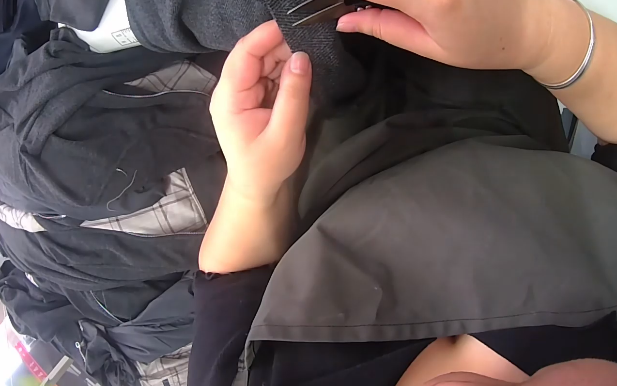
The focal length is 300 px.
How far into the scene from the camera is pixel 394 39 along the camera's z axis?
0.145 m

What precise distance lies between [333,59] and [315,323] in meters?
0.157

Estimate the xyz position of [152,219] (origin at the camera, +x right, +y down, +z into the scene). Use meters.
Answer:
(-0.212, 0.040, 0.370)

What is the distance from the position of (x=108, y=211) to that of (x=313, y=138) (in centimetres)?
29.5

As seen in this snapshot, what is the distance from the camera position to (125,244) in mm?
349

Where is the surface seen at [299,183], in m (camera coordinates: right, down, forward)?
(-0.013, -0.013, 0.431)

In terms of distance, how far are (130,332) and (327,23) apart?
499 millimetres

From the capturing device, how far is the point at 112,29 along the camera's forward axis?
0.899 feet

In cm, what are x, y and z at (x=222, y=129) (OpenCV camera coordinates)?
(-5.4, -3.9, 17.8)

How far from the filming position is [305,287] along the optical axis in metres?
0.179

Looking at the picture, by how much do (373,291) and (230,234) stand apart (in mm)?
152

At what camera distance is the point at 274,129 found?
0.175m

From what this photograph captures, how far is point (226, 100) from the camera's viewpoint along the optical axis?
166 millimetres

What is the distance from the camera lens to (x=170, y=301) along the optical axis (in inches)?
15.61

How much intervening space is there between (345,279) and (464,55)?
0.144m

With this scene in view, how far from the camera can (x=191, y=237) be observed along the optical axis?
1.254ft

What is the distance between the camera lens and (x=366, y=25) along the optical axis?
0.145 metres
